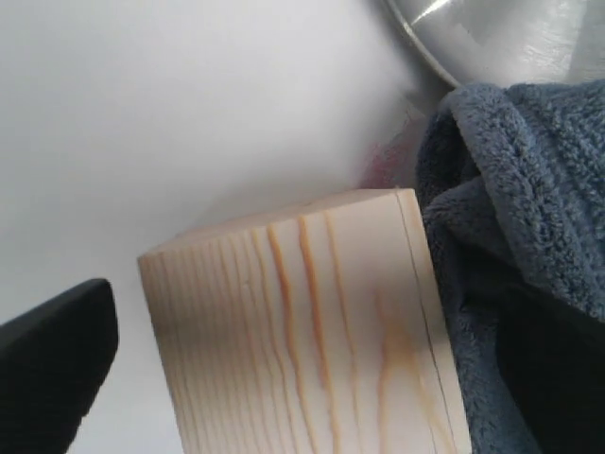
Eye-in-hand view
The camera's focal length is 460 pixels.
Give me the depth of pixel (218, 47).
20.3cm
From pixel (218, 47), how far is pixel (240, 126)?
3.5cm
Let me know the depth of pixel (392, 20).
21.1cm
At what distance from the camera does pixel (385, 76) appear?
21.2cm
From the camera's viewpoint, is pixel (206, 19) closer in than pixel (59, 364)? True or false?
false
